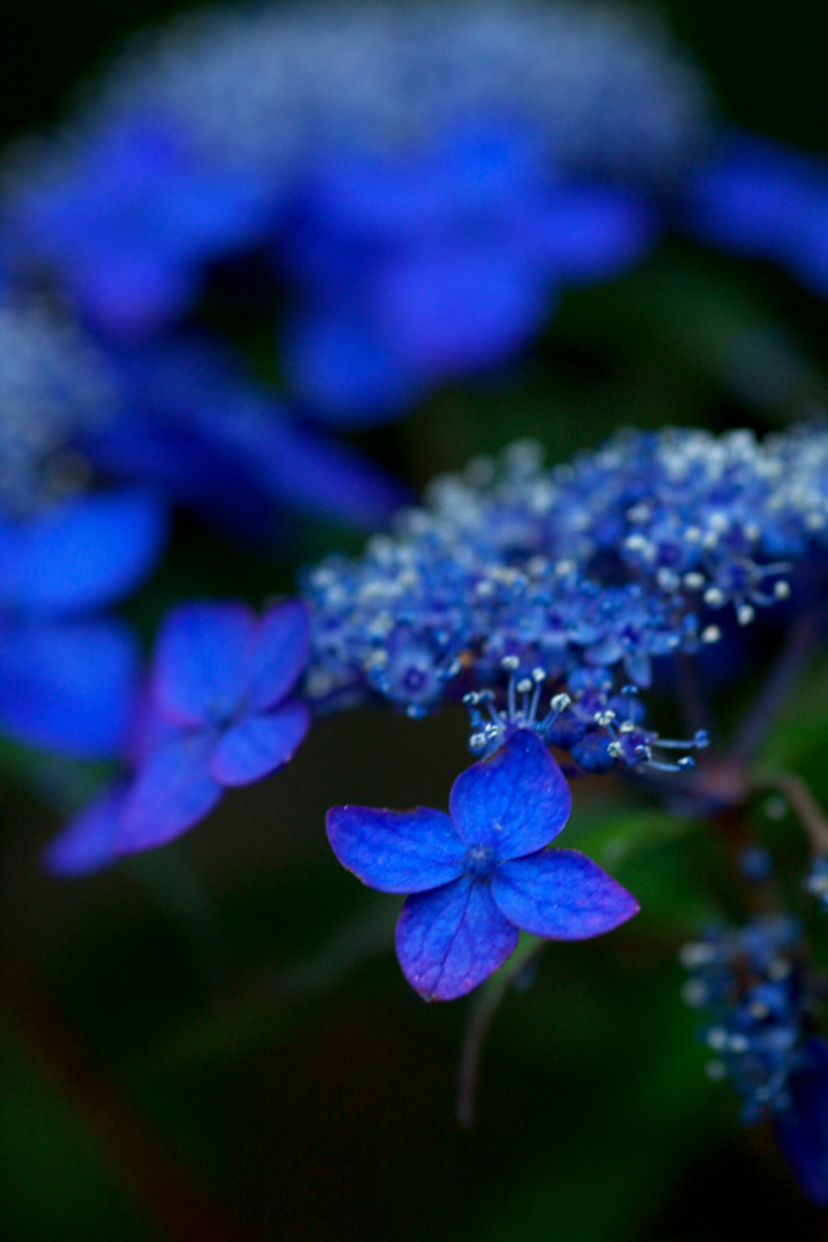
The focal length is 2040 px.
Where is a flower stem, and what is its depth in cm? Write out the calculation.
Pixel: (484, 1026)
Edge pixels: (458, 1124), (526, 938)
Span in pixels = √((526 - 458)² + (1124 - 938)²) = 198 px
Real span ≈ 1.8 cm
Depth = focal length · real span / span in pixels = 2040 · 1.8 / 198 = 18.5 cm
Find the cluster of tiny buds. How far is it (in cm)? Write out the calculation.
Pixel: (586, 720)
Edge pixels: (466, 697), (705, 746)
Span in pixels = √((705 - 466)² + (746 - 697)²) = 244 px
Real span ≈ 2.2 cm
Depth = focal length · real span / span in pixels = 2040 · 2.2 / 244 = 18.4 cm
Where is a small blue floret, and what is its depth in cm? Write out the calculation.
Pixel: (479, 869)
Edge pixels: (366, 882), (589, 859)
Span in pixels = √((589 - 366)² + (882 - 859)²) = 224 px
Real span ≈ 2.0 cm
Depth = focal length · real span / span in pixels = 2040 · 2.0 / 224 = 18.2 cm
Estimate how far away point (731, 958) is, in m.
0.199
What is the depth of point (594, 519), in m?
0.211
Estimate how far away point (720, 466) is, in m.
0.205
